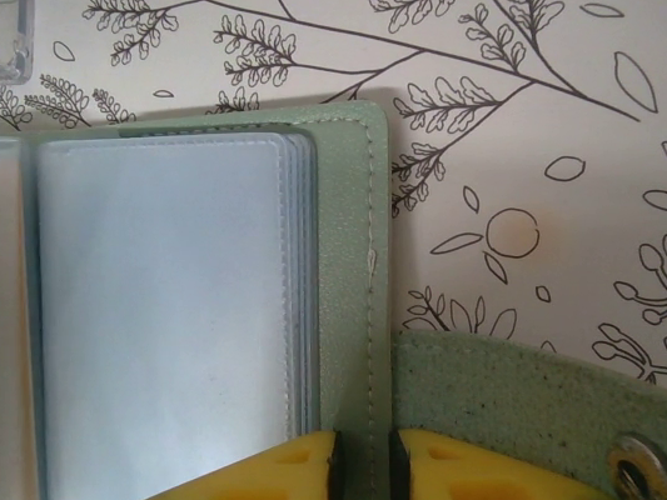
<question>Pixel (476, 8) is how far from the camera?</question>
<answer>~8.5 centimeters</answer>
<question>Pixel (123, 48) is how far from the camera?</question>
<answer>~11.0 centimeters</answer>
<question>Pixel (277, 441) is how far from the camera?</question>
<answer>~9.0 centimeters</answer>
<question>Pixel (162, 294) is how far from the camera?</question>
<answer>~9.6 centimeters</answer>
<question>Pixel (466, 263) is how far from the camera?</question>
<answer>~8.7 centimeters</answer>
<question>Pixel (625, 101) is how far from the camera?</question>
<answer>~7.8 centimeters</answer>
